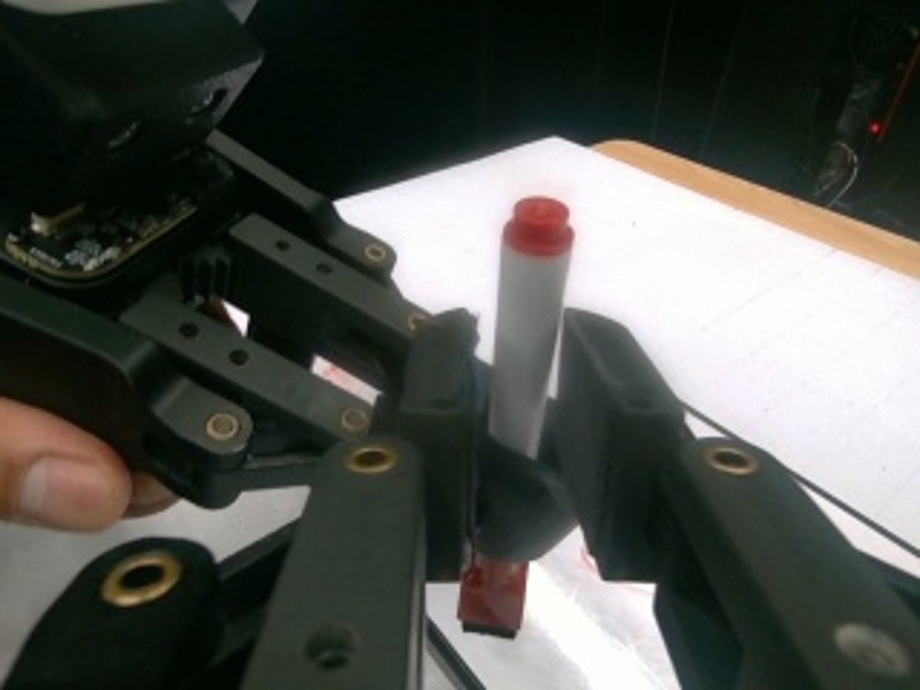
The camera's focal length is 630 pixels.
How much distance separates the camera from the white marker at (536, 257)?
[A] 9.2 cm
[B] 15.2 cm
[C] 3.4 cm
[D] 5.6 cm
[A]

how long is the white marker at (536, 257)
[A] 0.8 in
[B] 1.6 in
[B]

